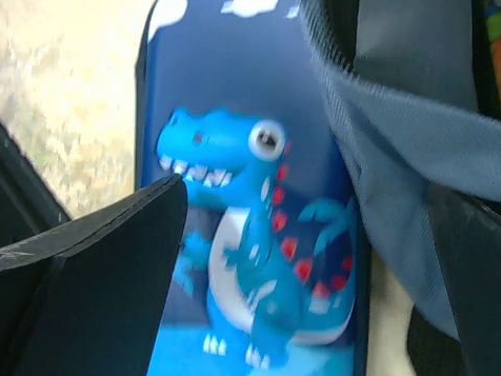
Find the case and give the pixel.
<247, 189>

